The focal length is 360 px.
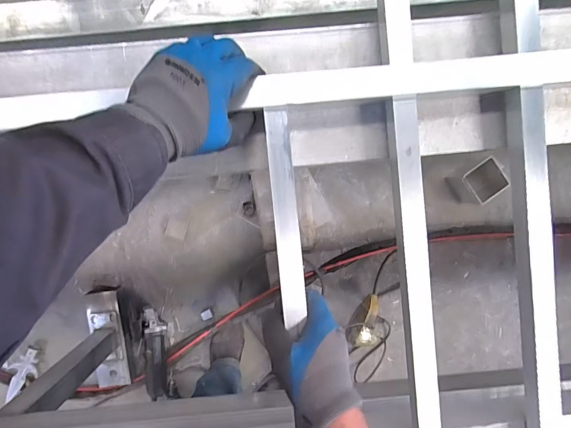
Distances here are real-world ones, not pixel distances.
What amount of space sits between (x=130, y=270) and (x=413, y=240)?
0.907 meters

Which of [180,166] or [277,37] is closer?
[277,37]

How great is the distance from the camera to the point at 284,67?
0.406 m

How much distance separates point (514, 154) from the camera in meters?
0.409

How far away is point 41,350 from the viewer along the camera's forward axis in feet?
3.547

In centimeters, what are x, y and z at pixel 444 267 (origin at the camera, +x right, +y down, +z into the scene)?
(48.3, 16.4, 111.0)

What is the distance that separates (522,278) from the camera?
41.3cm

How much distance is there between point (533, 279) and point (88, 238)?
1.454 ft

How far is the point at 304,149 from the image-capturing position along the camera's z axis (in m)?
0.418

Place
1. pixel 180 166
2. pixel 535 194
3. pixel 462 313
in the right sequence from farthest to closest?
pixel 462 313 → pixel 180 166 → pixel 535 194

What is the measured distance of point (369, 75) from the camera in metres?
0.382

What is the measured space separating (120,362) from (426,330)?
0.974 m

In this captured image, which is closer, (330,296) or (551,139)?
(551,139)

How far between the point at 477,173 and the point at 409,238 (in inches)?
30.01

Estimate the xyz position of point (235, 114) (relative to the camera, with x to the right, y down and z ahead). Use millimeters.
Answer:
(-52, -104, 379)

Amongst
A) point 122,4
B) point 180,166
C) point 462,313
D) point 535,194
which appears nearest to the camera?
point 535,194

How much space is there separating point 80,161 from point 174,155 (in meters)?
0.089

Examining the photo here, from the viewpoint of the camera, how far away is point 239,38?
0.407 meters

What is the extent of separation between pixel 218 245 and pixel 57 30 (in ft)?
2.212

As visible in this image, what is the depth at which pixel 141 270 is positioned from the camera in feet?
3.523

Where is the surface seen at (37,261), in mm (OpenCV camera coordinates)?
(-159, 30, 233)

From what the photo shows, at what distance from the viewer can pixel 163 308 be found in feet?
3.600

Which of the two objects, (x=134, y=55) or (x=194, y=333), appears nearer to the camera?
(x=134, y=55)
